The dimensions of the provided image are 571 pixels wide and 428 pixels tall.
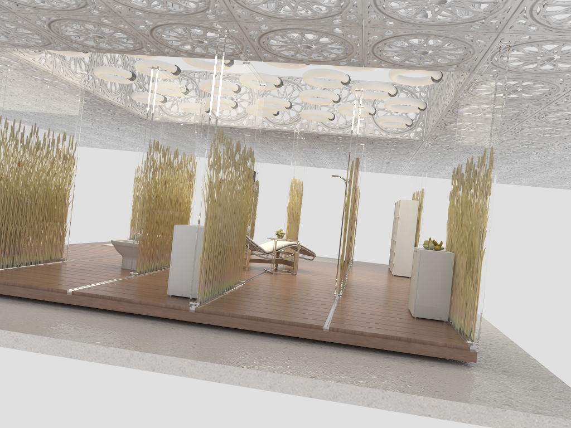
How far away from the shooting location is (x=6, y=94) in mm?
5346

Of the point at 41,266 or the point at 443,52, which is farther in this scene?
the point at 41,266

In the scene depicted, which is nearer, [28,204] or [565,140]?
[28,204]

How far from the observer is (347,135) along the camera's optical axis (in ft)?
35.3

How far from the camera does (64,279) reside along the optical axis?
5.36 m

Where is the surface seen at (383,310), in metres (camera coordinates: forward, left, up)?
(5.49, -1.09, -1.07)

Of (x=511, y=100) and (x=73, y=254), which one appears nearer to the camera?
(x=511, y=100)

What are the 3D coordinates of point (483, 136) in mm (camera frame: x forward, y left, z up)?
(4424, -1773, 691)

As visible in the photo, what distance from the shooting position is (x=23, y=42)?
18.1ft

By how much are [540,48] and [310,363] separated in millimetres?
3667

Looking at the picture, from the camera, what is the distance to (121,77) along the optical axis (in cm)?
886

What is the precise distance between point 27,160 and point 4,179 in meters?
0.41

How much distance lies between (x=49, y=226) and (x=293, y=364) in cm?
414

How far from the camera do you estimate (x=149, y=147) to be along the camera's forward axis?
6.09 m

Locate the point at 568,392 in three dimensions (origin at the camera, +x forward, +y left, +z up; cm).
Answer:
(373, -213, -135)

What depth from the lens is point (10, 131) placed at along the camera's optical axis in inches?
215

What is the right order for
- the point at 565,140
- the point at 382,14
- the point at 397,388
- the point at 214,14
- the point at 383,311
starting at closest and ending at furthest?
the point at 397,388
the point at 382,14
the point at 214,14
the point at 383,311
the point at 565,140

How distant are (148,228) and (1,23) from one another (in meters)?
2.88

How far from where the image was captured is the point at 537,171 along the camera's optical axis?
43.4 feet

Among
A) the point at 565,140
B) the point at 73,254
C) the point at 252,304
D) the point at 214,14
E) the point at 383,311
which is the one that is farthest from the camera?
the point at 565,140

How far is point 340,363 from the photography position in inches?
152

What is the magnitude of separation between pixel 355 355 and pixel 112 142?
14.7 m

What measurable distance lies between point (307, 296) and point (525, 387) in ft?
8.78
